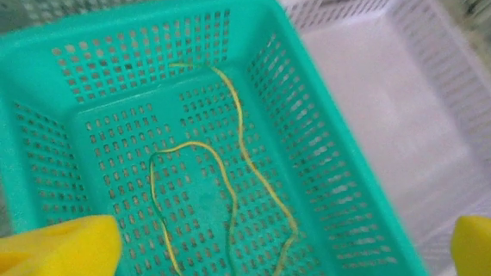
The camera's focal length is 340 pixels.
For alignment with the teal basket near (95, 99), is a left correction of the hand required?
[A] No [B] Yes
B
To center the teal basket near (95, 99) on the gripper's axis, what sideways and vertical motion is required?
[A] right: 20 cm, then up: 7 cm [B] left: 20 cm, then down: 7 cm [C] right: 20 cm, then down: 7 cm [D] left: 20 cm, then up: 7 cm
B
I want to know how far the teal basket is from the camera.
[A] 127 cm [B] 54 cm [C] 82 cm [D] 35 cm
D
